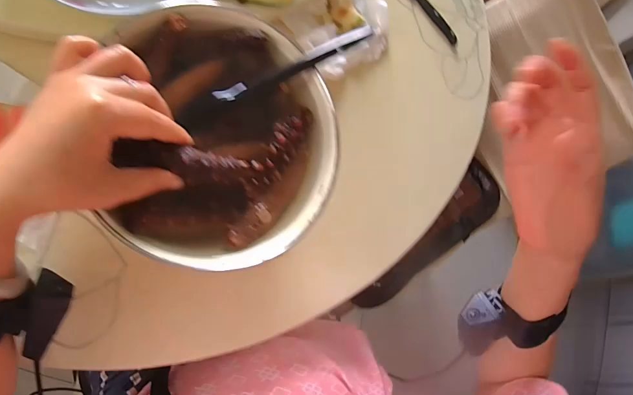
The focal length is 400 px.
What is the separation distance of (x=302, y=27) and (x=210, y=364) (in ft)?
1.254

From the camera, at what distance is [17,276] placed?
199 millimetres

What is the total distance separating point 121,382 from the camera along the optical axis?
39.7 centimetres

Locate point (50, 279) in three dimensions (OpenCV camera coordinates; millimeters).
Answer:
(-179, 63, 226)

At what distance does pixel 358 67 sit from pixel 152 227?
0.301m

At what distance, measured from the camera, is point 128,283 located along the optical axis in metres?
0.294

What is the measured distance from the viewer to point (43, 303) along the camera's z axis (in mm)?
219

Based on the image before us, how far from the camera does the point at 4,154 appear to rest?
16.6cm

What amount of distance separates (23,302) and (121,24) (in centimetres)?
21.3

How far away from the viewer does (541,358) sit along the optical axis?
1.000 feet

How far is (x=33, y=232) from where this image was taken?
258mm

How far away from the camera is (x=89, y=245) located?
11.13 inches

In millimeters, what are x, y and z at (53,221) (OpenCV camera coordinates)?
(-208, 25, 268)

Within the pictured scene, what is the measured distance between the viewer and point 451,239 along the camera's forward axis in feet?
2.848

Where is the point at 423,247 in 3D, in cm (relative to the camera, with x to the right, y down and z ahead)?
(22.4, 10.6, 80.7)
